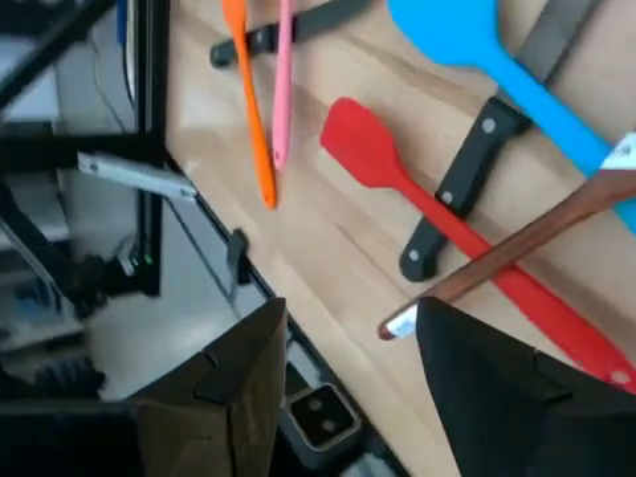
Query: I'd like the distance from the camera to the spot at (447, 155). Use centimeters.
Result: 22.1 cm
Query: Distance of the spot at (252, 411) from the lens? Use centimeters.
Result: 6.8 cm
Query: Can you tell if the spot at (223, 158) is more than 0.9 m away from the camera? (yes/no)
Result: no
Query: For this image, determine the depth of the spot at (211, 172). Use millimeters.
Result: 466 mm
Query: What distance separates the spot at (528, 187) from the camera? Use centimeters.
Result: 19.1 cm
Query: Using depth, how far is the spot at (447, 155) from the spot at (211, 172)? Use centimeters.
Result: 30.8 cm
